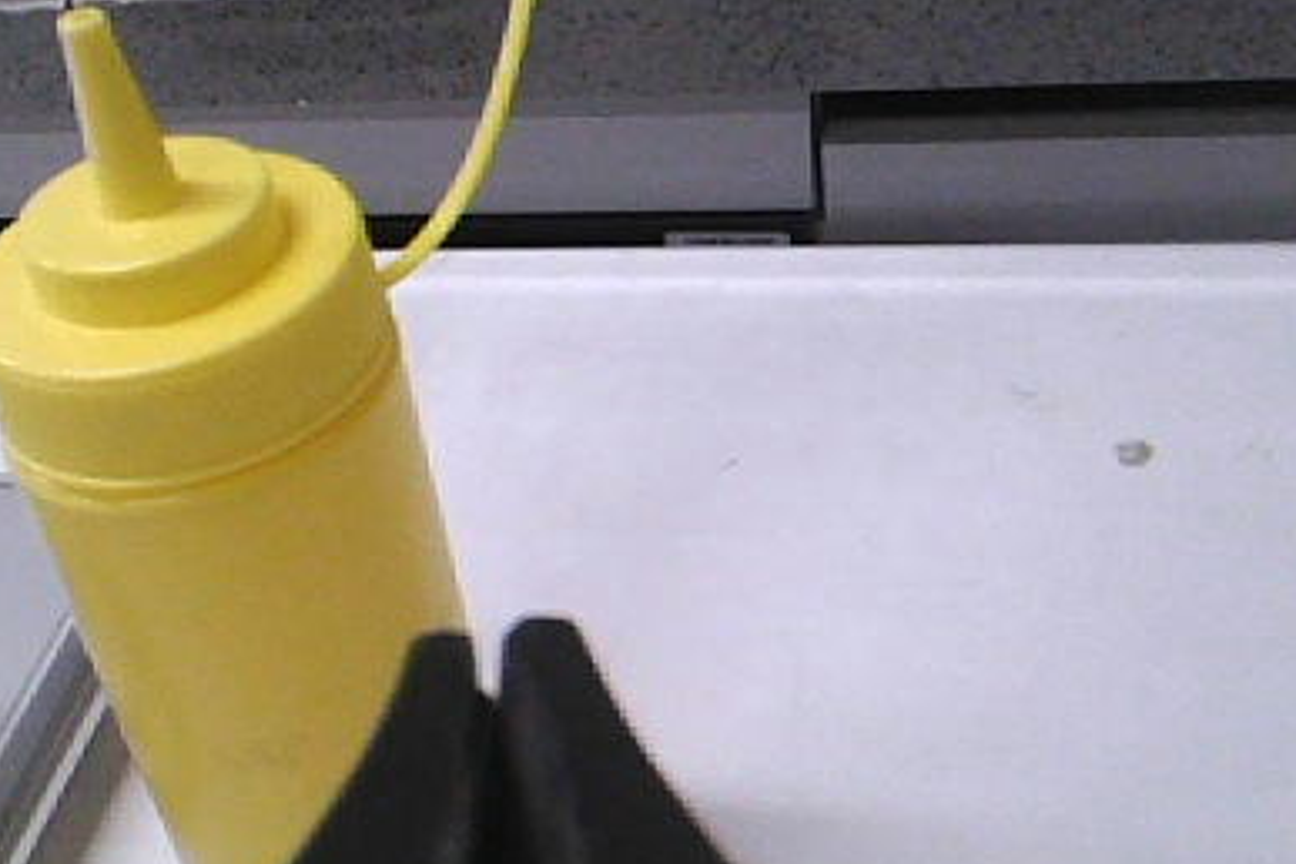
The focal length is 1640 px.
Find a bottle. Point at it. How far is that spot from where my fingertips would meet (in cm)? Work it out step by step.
Where the fingertips would meet: at (533, 755), depth ≈ 11.7 cm
Bottle: at (179, 316), depth ≈ 23.6 cm
Forward = object depth - fingertip depth = 23.6 - 11.7 = 11.9 cm
Right of the fingertips ≈ -4.8 cm
Down from the fingertips ≈ -3.0 cm
Distance = √(forward² + right² + down²) = √(11.9² + (-4.8)² + (-3.0)²) = 13.2 cm
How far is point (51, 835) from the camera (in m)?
0.367
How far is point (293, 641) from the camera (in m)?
0.261
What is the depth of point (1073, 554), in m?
0.388
